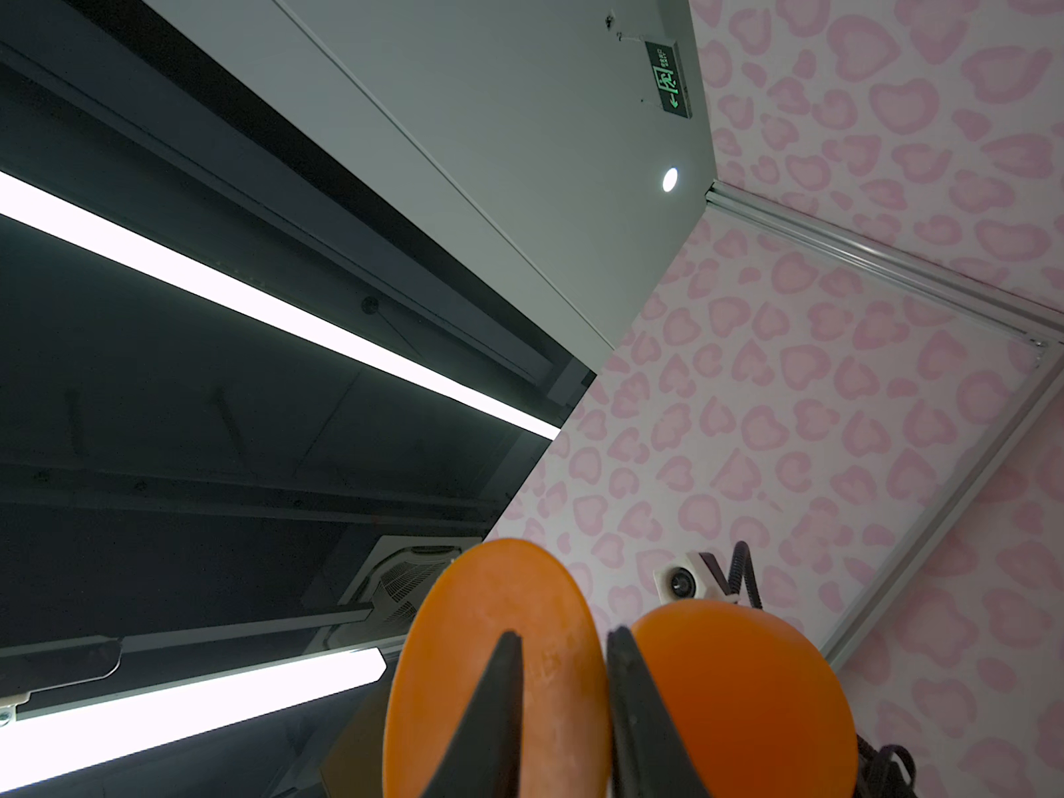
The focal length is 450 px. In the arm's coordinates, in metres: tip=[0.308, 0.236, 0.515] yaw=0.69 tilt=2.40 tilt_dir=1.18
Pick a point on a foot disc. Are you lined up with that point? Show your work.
Foot disc: pixel (464, 623)
Where the gripper would land, going straight down: (553, 656)
Error right in the picture: about -0.011 m
Error up in the picture: about 0.008 m
Picture right, in the arm's axes = (cos(yaw), sin(yaw)) = (cos(0.69), sin(0.69)) = (0.771, 0.637)
Picture up, in the arm's axes = (-sin(yaw), cos(yaw)) = (-0.637, 0.771)
Move = error right * picture right + error up * picture up = -0.011 * (0.771, 0.637) + 0.008 * (-0.637, 0.771) = (-0.014, -0.001) m
Goal = tip + move = (0.308, 0.236) + (-0.014, -0.001) = (0.294, 0.235) m
Distance to move = sqrt((-0.014)^2 + (-0.001)^2) = 0.014 m
Lined up (within 0.02 m)? 0.014 < 0.02, so yes
